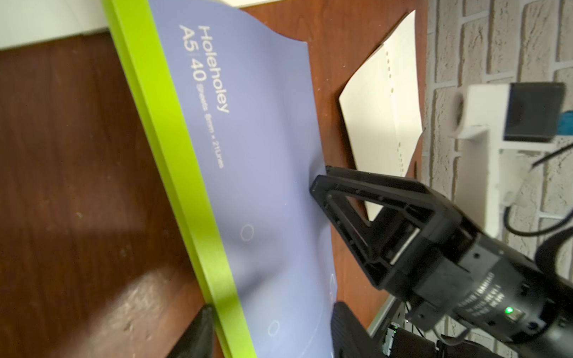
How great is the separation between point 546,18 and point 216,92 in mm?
650

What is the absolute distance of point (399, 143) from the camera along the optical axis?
0.386 m

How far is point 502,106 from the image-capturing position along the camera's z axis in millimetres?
139

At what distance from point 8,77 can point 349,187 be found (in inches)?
6.65

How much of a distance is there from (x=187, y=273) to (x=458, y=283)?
15.0cm

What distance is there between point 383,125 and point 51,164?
1.084 ft

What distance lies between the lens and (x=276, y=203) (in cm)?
13.3

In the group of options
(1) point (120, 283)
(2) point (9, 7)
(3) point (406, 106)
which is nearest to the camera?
(2) point (9, 7)

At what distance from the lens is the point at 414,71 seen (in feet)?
1.419

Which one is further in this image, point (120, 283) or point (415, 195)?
point (415, 195)

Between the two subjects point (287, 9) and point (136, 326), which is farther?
point (287, 9)

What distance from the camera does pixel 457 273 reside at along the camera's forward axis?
13.9 centimetres

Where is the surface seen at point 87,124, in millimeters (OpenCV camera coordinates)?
(-73, -19, 84)

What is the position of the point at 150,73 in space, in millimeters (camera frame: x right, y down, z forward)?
(-47, -34, 80)

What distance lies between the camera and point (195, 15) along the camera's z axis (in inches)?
3.62

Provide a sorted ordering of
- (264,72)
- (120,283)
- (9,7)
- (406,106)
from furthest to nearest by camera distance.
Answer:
(406,106) > (264,72) > (120,283) > (9,7)

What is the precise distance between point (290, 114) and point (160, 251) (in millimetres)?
107

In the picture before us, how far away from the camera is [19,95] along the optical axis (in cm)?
7.0

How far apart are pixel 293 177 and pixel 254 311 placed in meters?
0.074

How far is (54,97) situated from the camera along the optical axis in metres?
0.076

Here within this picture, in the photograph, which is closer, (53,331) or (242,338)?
(53,331)

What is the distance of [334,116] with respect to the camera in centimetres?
22.5

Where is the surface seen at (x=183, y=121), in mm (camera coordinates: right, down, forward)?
(-39, -20, 89)
